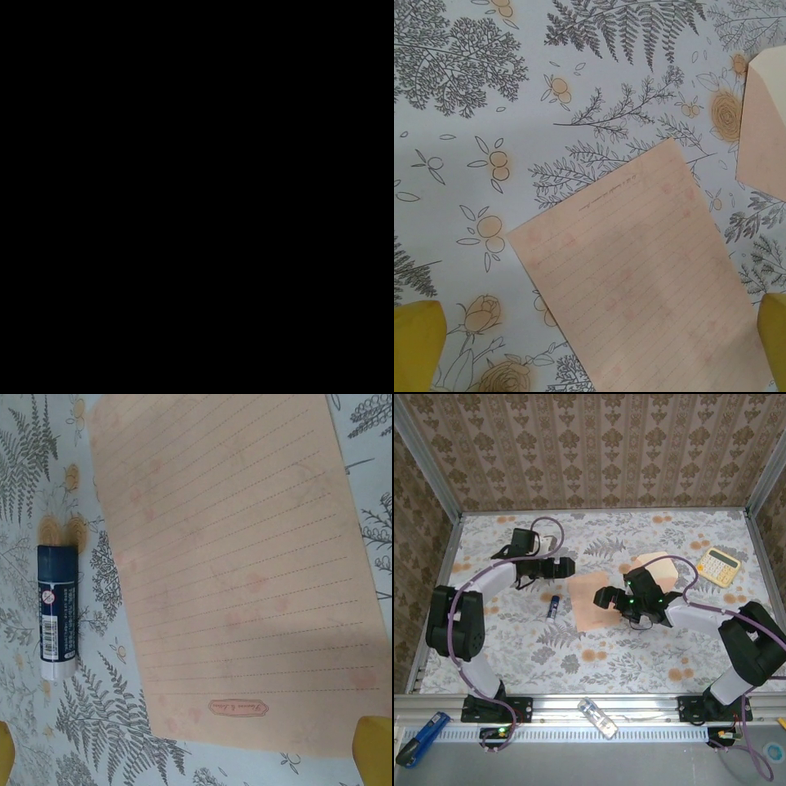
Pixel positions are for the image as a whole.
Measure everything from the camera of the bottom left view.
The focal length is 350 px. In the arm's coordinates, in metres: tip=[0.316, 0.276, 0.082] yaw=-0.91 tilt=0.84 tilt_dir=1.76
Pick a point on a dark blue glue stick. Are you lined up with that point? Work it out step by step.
Dark blue glue stick: pixel (57, 610)
Spot straight below the gripper: (298, 679)
Gap right in the image ≈ -0.165 m
Gap up in the image ≈ 0.021 m
Image right, in the arm's axes = (cos(yaw), sin(yaw)) = (cos(-0.91), sin(-0.91)) = (0.614, -0.790)
Image up, in the arm's axes = (-sin(yaw), cos(yaw)) = (0.790, 0.614)
Move = gap right × image right + gap up × image up = -0.165 × (0.614, -0.790) + 0.021 × (0.790, 0.614) = (-0.085, 0.143) m
Target = tip + move = (0.316, 0.276) + (-0.085, 0.143) = (0.231, 0.419) m
Distance to move = √((-0.085)² + 0.143²) = 0.166 m
Lined up (within 0.02 m)? 0.166 ≥ 0.02, so no
